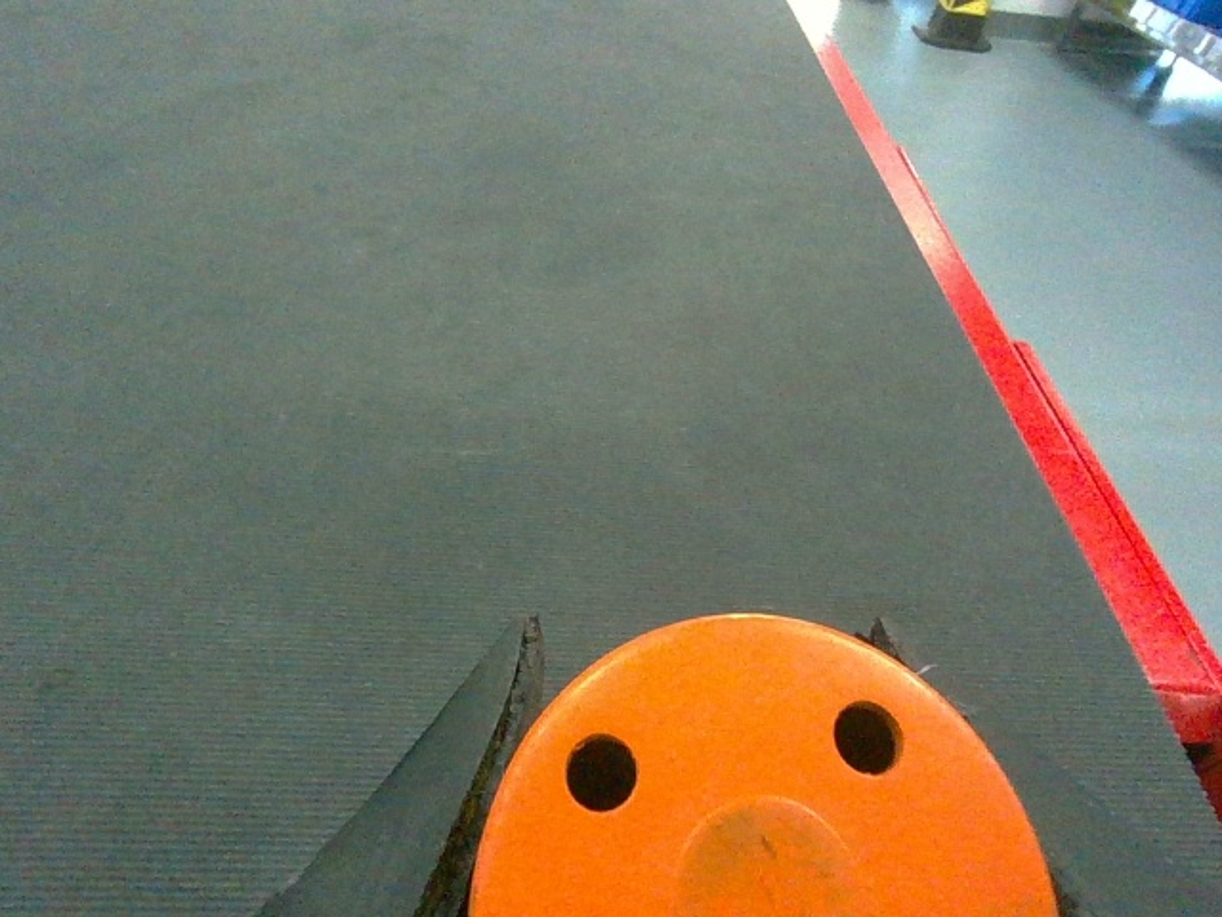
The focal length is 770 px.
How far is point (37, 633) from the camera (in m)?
0.26
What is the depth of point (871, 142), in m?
0.65
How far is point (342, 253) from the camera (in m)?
0.45
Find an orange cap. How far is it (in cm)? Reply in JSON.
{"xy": [745, 763], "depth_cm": 6.4}
